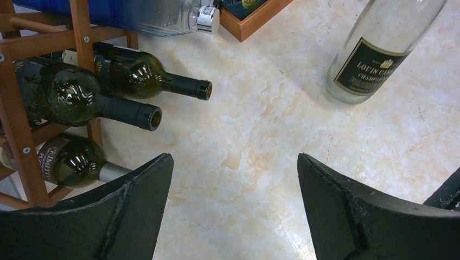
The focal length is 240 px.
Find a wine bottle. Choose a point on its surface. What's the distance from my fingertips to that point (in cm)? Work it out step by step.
Where the fingertips would meet: pixel (233, 160), depth ≈ 14.9 cm
Wine bottle: pixel (393, 24), depth ≈ 27.3 cm
Ahead = object depth - fingertip depth = 27.3 - 14.9 = 12.4 cm
Right of the fingertips ≈ 18.8 cm
Down from the fingertips ≈ -14.4 cm
Straight-line distance = √(ahead² + right² + down²) = √(12.4² + 18.8² + (-14.4)²) = 26.7 cm
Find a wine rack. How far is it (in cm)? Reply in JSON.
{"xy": [56, 39], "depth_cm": 27.4}
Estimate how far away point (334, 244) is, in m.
0.10
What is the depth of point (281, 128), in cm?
40.8
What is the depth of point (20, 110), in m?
0.25
